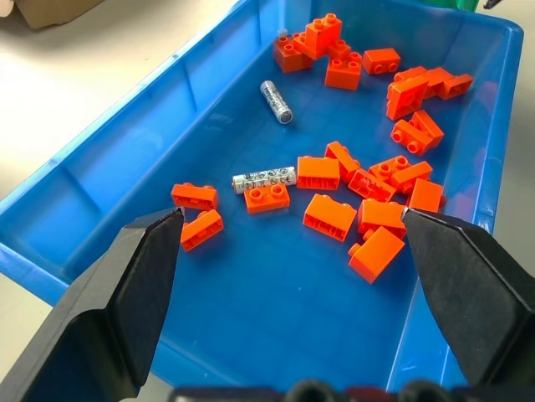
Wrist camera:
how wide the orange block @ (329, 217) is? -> That'd be about 2.9cm.
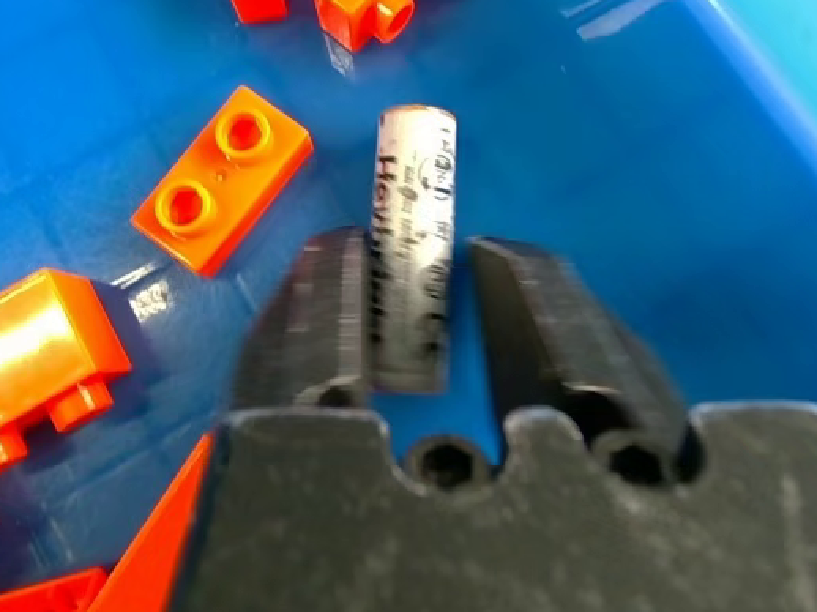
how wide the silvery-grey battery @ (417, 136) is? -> That'd be about 1.3cm.
